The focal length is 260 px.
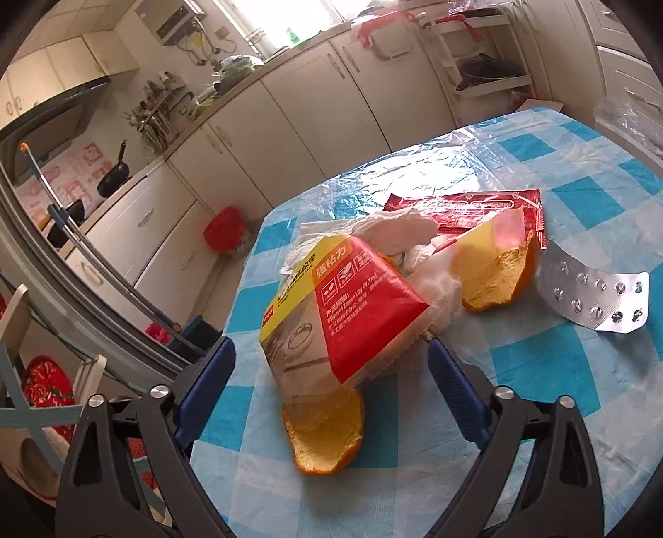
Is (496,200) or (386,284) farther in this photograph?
(496,200)

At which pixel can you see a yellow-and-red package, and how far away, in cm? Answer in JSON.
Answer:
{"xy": [344, 306], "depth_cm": 13.0}

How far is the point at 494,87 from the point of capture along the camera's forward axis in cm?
64.2

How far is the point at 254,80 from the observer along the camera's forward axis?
0.925m

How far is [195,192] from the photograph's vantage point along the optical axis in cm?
136.5

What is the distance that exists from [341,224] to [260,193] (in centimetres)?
124.5

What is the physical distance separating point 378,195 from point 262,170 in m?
1.174

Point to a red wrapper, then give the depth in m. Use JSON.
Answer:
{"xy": [468, 207], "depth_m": 0.190}

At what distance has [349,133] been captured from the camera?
1.111 metres

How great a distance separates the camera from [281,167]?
1.266 metres

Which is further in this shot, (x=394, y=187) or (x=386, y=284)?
(x=394, y=187)

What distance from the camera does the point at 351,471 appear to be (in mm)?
105

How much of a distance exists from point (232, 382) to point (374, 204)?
0.226 meters

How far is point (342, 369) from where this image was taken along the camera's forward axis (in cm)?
11.2

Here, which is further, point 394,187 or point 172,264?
point 172,264

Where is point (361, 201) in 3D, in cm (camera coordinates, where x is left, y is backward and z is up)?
(-3.6, -28.5, 7.8)

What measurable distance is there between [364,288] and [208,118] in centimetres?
137.9

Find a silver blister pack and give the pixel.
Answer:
[592, 294]

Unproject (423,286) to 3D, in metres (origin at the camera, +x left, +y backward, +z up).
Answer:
(-0.054, -0.141, -0.010)

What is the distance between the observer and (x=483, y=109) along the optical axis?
0.748 metres
